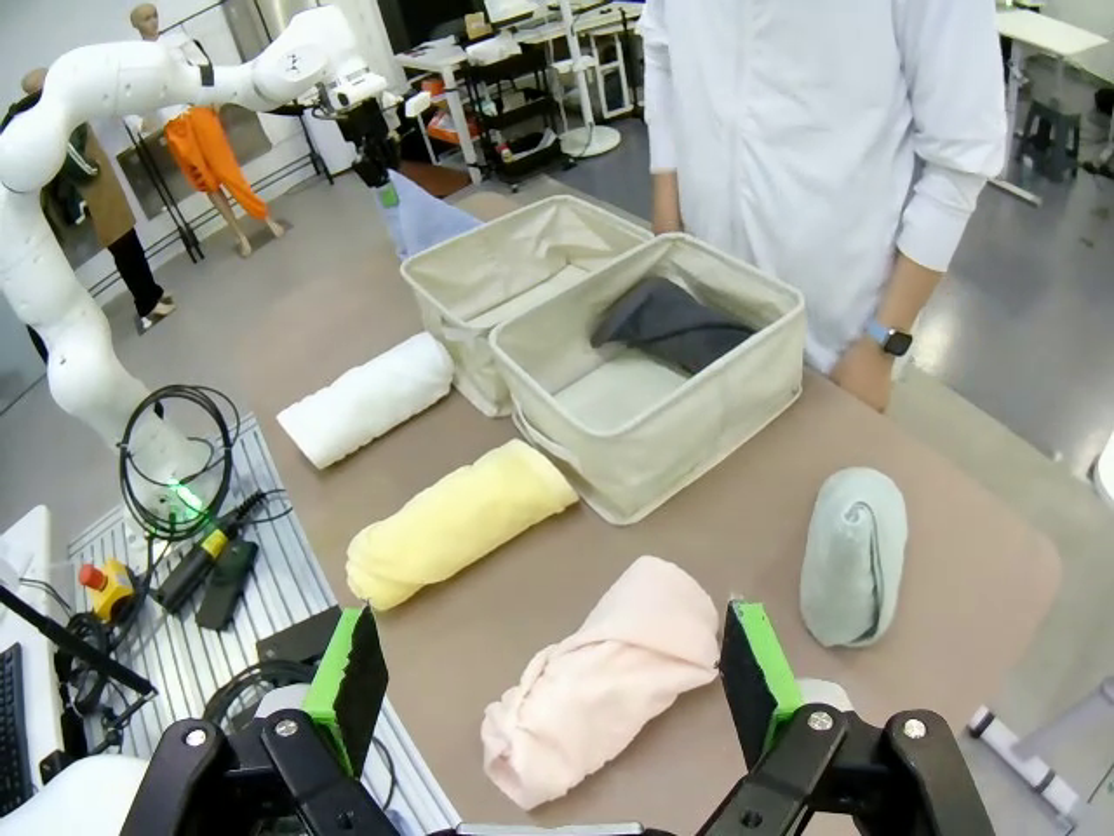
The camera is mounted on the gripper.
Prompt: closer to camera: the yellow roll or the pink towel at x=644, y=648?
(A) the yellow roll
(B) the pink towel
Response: B

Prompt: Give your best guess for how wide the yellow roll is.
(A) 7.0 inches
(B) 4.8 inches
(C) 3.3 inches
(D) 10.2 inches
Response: C

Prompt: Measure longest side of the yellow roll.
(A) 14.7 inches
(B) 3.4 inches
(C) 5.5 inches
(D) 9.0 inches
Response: D

